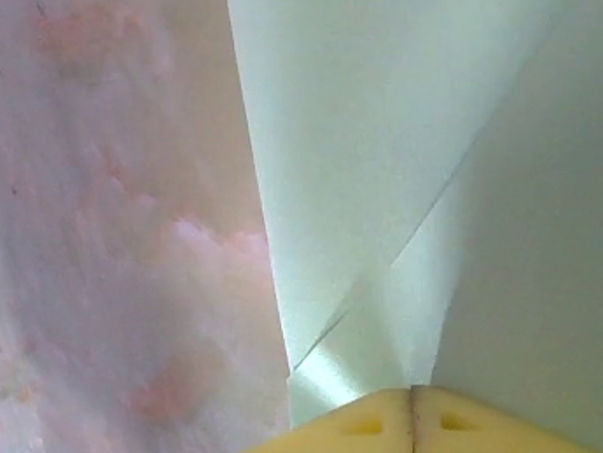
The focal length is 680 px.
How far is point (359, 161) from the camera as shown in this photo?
0.290ft

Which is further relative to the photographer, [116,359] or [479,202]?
[116,359]

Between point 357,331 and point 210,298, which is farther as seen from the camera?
point 210,298

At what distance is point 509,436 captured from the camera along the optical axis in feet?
0.247

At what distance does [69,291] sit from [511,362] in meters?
0.180

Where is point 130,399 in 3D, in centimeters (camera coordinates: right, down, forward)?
(-4.9, 5.0, 21.5)

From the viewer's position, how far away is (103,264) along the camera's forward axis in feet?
0.628

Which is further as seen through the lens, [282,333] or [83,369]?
[83,369]

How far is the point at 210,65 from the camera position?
4.38 inches

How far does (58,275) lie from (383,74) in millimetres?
180

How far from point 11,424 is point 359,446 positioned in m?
0.405

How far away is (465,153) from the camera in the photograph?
0.073 meters

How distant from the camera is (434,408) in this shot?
0.275 ft

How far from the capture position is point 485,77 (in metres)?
0.067

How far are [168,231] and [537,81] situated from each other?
0.100 meters

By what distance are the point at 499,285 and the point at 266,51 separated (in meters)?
0.047

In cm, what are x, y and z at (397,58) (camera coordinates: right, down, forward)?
(1.1, -1.9, 7.7)

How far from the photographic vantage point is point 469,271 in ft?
0.259

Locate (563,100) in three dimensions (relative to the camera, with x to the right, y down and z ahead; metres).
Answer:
(0.025, -0.012, 0.061)

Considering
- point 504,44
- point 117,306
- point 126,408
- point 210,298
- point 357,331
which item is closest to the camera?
point 504,44

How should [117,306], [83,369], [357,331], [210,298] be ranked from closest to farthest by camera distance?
[357,331] → [210,298] → [117,306] → [83,369]

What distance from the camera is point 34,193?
0.224 metres
